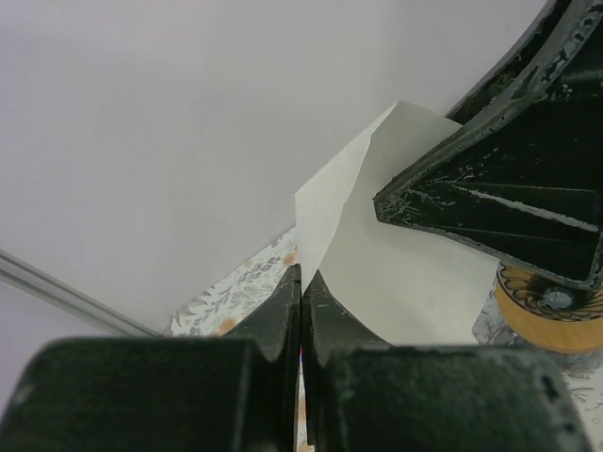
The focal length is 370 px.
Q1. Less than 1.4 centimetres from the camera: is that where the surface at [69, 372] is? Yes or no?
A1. No

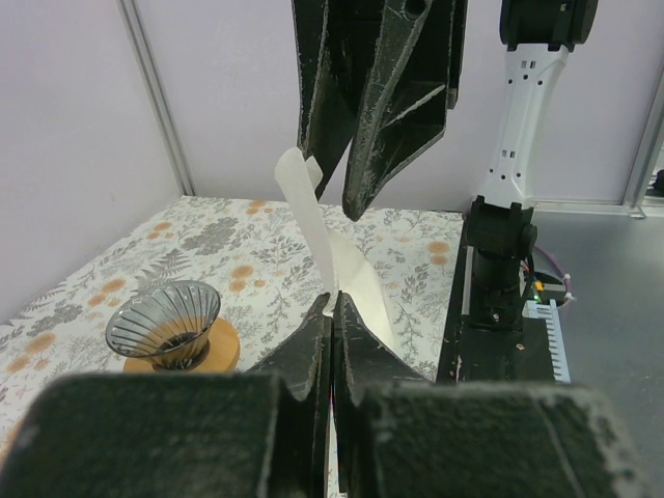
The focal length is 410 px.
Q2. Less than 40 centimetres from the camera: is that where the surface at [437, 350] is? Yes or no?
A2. No

